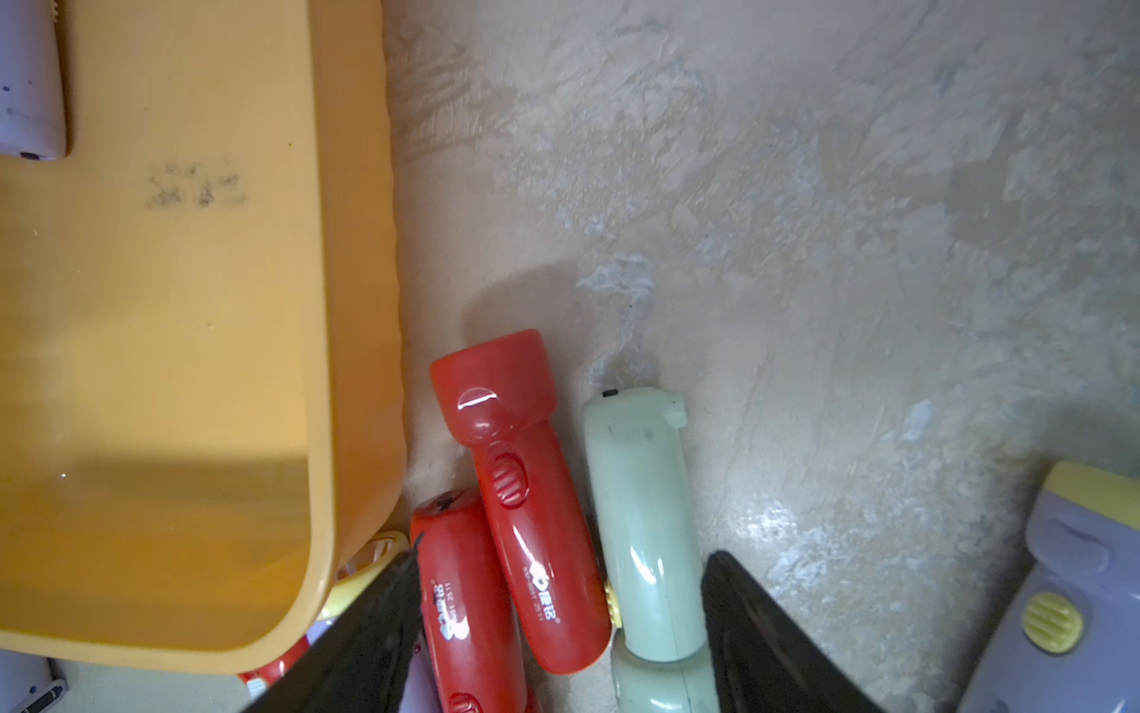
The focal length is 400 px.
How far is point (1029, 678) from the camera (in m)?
0.129
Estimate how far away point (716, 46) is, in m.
0.160
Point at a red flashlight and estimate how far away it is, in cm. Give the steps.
Position in the image: (493, 382)
Endpoints: (481, 344), (588, 666)
Apparent size = sqrt((588 - 481)^2 + (666 - 344)^2) = 339 px
Actual size: about 11.9 cm
Distance from the camera = focal length * actual size / apparent size = 400 * 11.9 / 339 = 14.0 cm
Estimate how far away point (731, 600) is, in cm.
8.2
